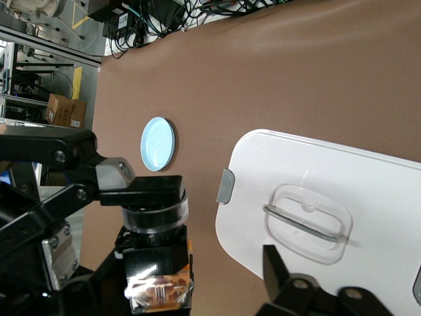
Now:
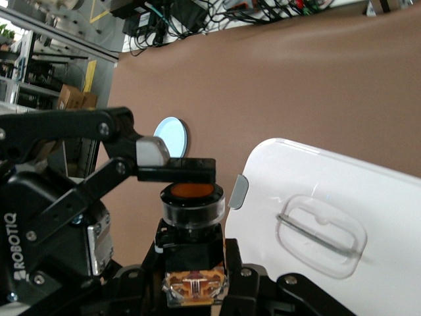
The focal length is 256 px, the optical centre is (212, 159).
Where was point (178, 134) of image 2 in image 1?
[166, 134]
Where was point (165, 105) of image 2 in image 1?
[151, 105]
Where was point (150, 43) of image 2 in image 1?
[131, 44]
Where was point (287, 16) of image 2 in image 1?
[263, 5]
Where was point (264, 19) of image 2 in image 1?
[241, 11]
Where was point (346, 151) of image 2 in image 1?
[331, 137]
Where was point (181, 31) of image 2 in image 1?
[161, 30]
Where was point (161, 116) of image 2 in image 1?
[147, 117]
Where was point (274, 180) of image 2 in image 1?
[259, 172]
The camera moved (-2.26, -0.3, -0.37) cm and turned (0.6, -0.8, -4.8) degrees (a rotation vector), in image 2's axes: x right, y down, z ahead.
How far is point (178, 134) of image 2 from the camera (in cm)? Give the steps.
Match in image 1: (166, 134)
Lens distortion: small
Corrected for the turn = (166, 134) rotated by (-0.6, 0.8, 4.8) degrees = (172, 133)
Shift in x = 172 - 178 = -6 px, too small to triangulate
Depth ~ 85.5 cm
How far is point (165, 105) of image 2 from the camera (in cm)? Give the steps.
Match in image 1: (151, 105)
Lens distortion: small
Corrected for the turn = (151, 105) rotated by (-0.6, 0.8, 4.8) degrees = (159, 103)
Shift in x = 159 - 165 = -6 px, too small to triangulate
Depth ~ 95.3 cm
